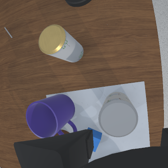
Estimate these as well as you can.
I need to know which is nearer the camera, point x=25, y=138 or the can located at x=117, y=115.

the can located at x=117, y=115

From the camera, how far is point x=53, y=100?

approx. 26.9 cm

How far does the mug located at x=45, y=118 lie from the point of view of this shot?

approx. 31.8 cm

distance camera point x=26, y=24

approx. 37.2 cm

